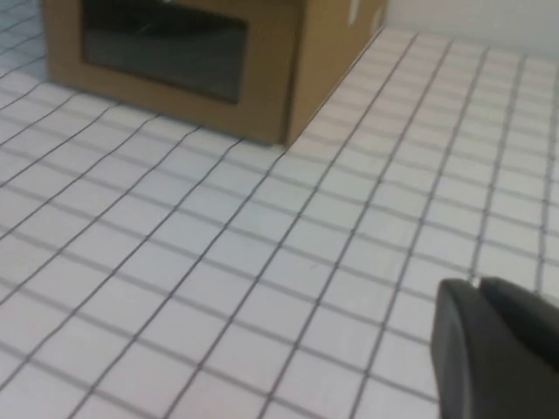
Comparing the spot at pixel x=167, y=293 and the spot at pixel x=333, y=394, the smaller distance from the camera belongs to the spot at pixel x=333, y=394.
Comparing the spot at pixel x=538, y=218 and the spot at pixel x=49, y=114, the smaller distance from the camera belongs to the spot at pixel x=538, y=218.
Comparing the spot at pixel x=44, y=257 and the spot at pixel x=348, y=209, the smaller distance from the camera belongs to the spot at pixel x=44, y=257.
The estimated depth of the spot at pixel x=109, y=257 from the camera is 15.4 in.
